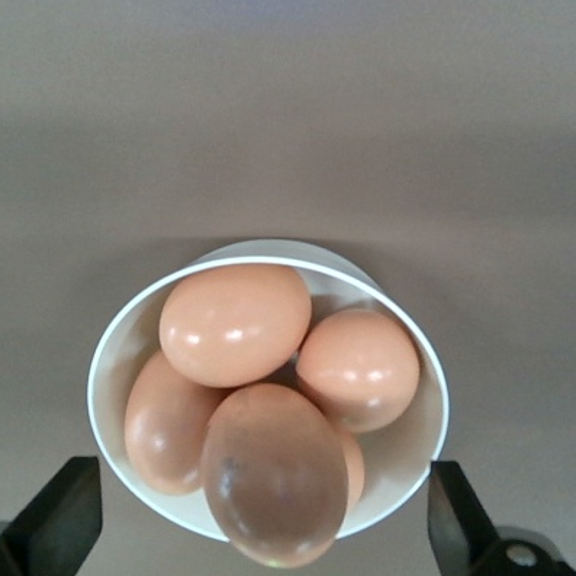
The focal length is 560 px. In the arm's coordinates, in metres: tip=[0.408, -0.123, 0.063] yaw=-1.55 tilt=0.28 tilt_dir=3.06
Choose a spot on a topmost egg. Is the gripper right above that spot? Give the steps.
Topmost egg: at (276, 472)
Going straight down, the gripper lands at: (269, 472)
Offset right in the image ≈ 0.002 m
Offset up in the image ≈ 0.006 m
Image right, in the arm's axes = (cos(yaw), sin(yaw)) = (cos(-1.55), sin(-1.55)) = (0.021, -1.000)
Image up, in the arm's axes = (-sin(yaw), cos(yaw)) = (1.000, 0.021)
Move = offset right × image right + offset up × image up = 0.002 × (0.021, -1.000) + 0.006 × (1.000, 0.021) = (0.006, -0.002) m
Goal = tip + move = (0.408, -0.123) + (0.006, -0.002) = (0.414, -0.125) m
Length of the move = √(0.006² + (-0.002)²) = 0.006 m
Lined up (within 0.02 m)? 0.006 < 0.02, so yes
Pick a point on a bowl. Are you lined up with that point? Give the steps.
Bowl: at (408, 462)
Going straight down, the gripper lands at: (269, 472)
Offset right in the image ≈ 0.046 m
Offset up in the image ≈ -0.021 m
Image right, in the arm's axes = (cos(yaw), sin(yaw)) = (cos(-1.55), sin(-1.55)) = (0.021, -1.000)
Image up, in the arm's axes = (-sin(yaw), cos(yaw)) = (1.000, 0.021)
Move = offset right × image right + offset up × image up = 0.046 × (0.021, -1.000) + (-0.021) × (1.000, 0.021) = (-0.020, -0.046) m
Goal = tip + move = (0.408, -0.123) + (-0.020, -0.046) = (0.388, -0.169) m
Length of the move = √((-0.020)² + (-0.046)²) = 0.050 m
Lined up (within 0.02 m)? 0.050 ≥ 0.02, so no
